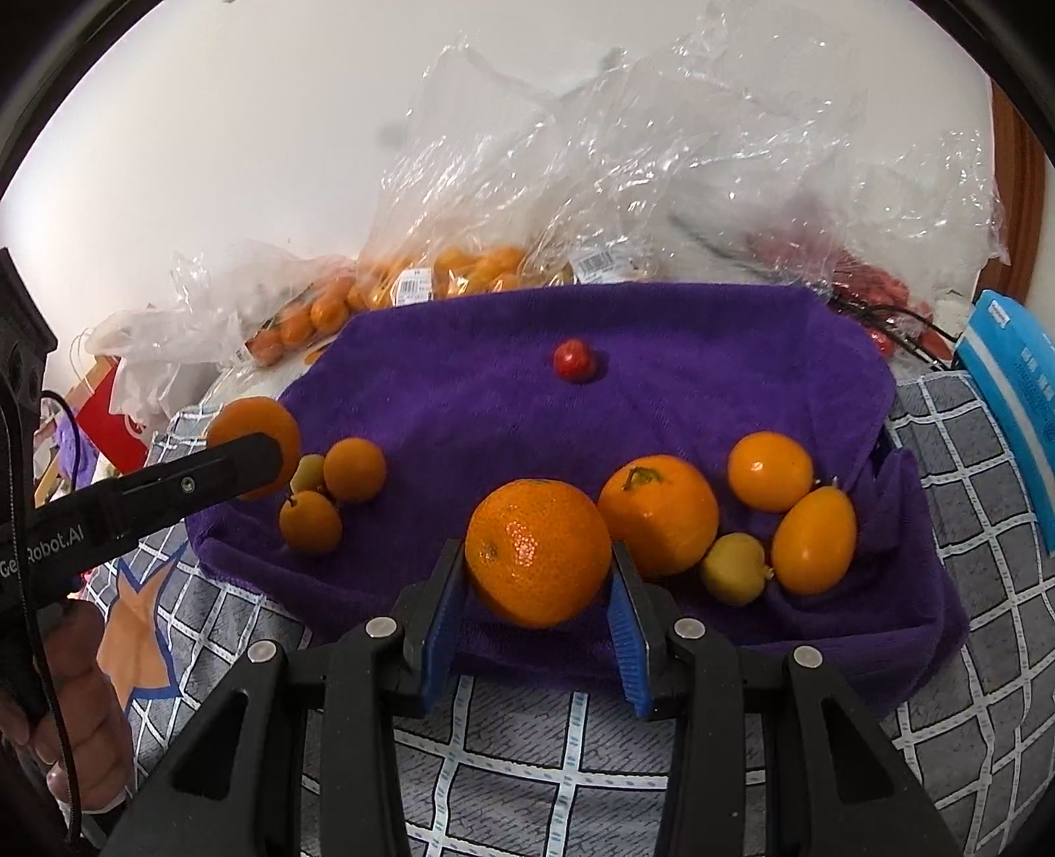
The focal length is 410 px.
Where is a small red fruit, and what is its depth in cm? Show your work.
Pixel: (573, 358)
Endpoints: (574, 339), (574, 382)
Size in pixels = 382 - 339 = 43 px
True size ≈ 2.4 cm
Distance from the camera = focal length * true size / size in pixels = 410 * 2.4 / 43 = 22.9 cm
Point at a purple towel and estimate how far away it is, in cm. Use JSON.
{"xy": [455, 388], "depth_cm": 24.5}
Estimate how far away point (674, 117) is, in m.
0.165
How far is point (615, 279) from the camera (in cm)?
25.1
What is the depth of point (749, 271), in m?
0.222
